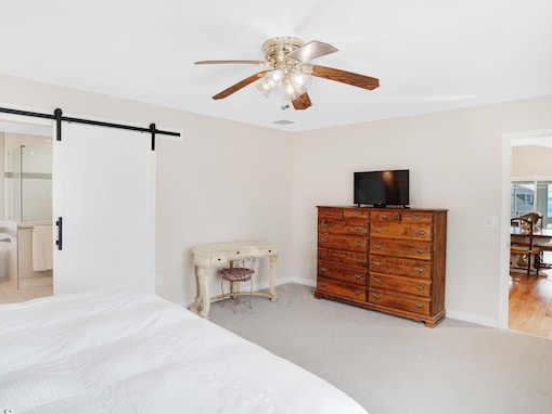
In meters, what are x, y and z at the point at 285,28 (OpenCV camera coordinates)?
(0.06, -1.11, 2.15)

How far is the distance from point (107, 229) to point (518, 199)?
464 inches

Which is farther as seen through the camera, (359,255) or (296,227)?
(296,227)

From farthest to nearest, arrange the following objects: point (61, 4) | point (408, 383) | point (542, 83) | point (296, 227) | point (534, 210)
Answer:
point (534, 210) > point (296, 227) > point (542, 83) > point (408, 383) > point (61, 4)

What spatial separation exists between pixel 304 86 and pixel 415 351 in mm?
2549

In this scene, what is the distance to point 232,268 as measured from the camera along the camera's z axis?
4.46 meters

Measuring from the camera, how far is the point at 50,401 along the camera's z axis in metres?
1.18

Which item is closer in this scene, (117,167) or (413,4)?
(413,4)

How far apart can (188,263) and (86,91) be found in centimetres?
221

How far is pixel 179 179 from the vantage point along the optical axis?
162 inches

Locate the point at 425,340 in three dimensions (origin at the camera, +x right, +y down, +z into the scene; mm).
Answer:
(1446, 1304, 3514)

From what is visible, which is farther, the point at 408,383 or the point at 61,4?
the point at 408,383

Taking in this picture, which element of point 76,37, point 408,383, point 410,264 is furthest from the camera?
point 410,264

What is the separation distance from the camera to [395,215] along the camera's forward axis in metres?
4.08

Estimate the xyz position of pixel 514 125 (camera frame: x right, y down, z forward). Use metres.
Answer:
(2.48, -0.86, 3.83)

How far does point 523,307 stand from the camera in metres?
4.61

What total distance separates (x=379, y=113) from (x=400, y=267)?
1881 mm

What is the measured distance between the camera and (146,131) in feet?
12.3

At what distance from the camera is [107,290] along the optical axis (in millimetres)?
2417

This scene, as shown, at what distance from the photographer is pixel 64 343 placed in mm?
1611

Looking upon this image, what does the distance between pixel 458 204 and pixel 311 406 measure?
3.64m

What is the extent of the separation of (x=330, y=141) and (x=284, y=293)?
2.31 metres

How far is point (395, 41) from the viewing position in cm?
239
